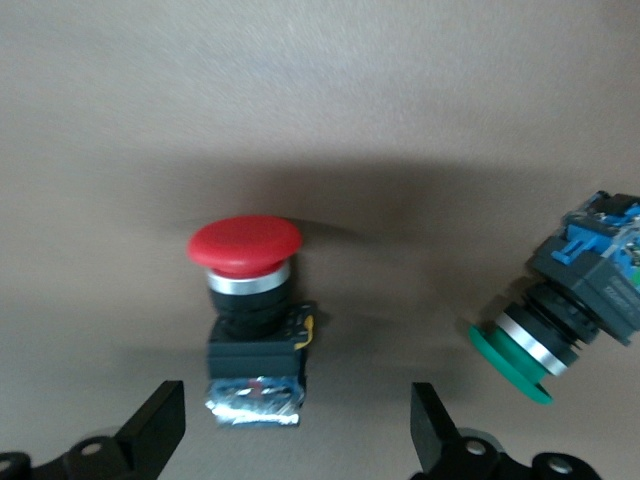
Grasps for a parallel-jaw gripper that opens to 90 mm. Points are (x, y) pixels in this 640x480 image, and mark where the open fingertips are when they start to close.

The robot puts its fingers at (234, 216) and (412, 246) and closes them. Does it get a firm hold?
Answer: No

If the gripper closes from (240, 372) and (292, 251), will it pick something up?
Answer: No

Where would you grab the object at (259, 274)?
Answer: [[191, 316], [338, 314]]

